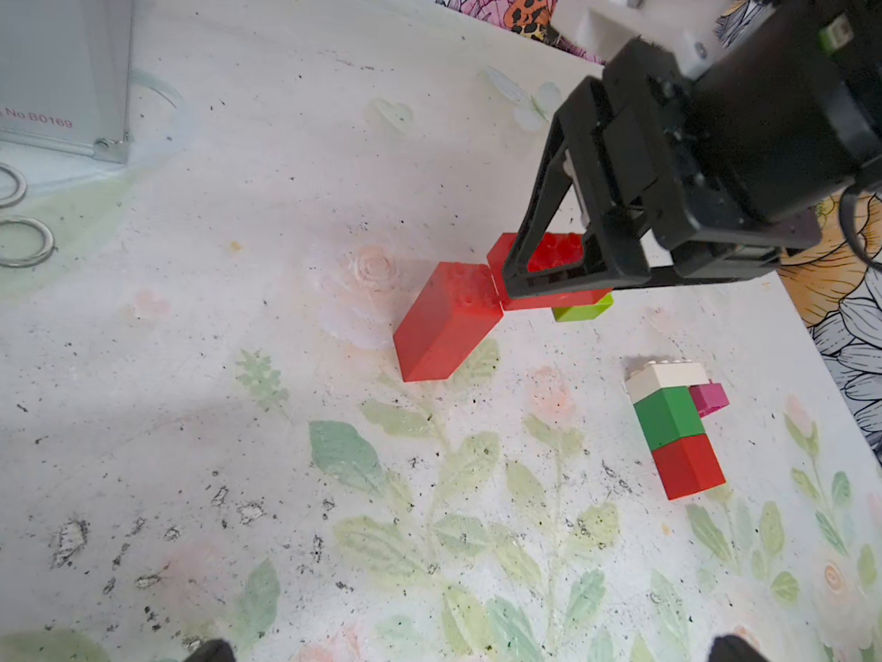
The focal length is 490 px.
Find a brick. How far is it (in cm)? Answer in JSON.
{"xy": [457, 310], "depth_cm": 25.3}
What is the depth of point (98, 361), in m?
0.235
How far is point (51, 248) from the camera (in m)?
0.244
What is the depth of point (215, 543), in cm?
22.8
